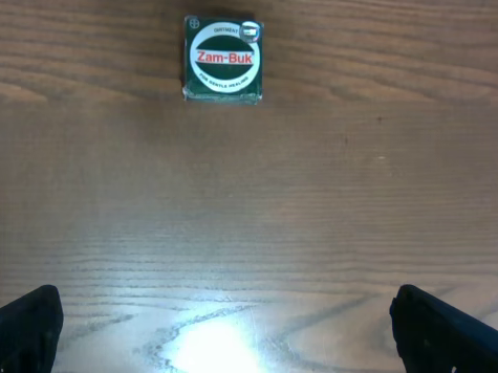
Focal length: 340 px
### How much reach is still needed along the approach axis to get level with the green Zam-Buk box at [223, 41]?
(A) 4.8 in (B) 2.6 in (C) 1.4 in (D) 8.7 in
(D)

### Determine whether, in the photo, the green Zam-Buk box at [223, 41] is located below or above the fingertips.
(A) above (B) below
(A)

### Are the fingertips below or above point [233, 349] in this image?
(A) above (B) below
(A)

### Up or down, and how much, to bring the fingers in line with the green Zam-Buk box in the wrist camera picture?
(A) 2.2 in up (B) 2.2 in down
(A)

